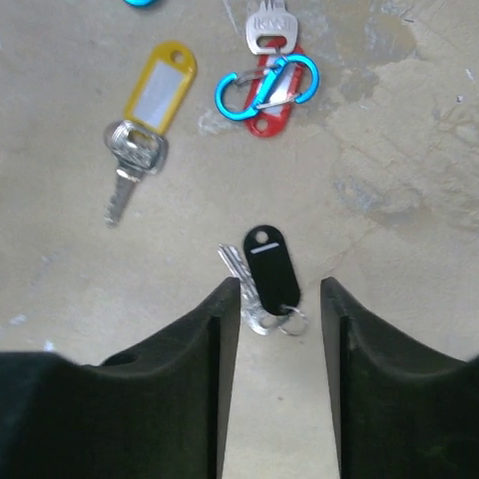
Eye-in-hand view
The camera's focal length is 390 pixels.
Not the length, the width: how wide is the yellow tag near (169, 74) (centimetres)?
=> approx. 2.2 centimetres
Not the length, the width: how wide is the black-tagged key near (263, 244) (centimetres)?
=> approx. 2.1 centimetres
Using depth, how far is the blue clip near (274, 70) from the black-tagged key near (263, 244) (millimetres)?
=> approx. 86 millimetres
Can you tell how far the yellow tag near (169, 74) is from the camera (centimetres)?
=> approx. 19.0 centimetres
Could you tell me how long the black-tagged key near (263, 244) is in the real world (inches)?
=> approx. 1.9 inches
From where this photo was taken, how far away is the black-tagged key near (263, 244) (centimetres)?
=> approx. 20.5 centimetres
